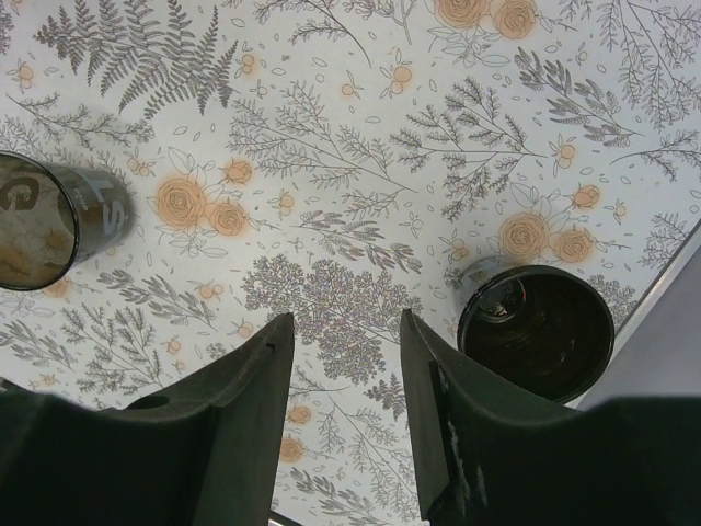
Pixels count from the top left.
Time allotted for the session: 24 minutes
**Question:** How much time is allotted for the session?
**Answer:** The session is allotted 24 minutes.

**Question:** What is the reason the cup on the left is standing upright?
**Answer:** It is lying on its side.

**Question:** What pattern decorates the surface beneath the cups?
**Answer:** The surface is decorated with a botanical print of orange flowers and grey leafy sprigs.

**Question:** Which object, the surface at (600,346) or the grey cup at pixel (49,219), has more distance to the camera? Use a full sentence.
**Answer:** Checking the surface at (600,346) against the grey cup at pixel (49,219), the farther from the camera turns out to be the grey cup at pixel (49,219).

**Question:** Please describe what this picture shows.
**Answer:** The picture shows two dark, translucent cups on a floral-patterned surface, with the black jaws of a gripper in the foreground.

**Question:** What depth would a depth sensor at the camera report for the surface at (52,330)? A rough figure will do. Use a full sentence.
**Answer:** The scene depth at the surface at (52,330) is 0.39 m.

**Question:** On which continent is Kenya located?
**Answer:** Kenya is located in Africa.

